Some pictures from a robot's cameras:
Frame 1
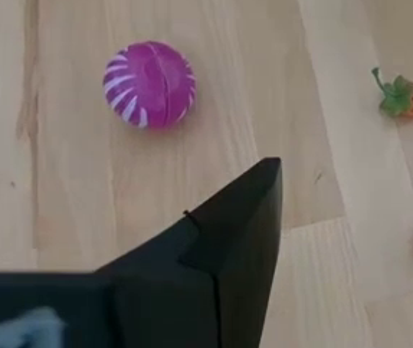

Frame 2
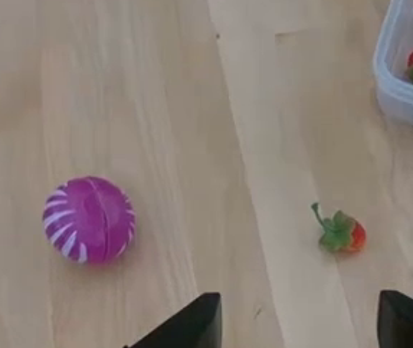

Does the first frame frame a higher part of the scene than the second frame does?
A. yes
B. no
B. no
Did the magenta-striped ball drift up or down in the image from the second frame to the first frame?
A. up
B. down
A. up
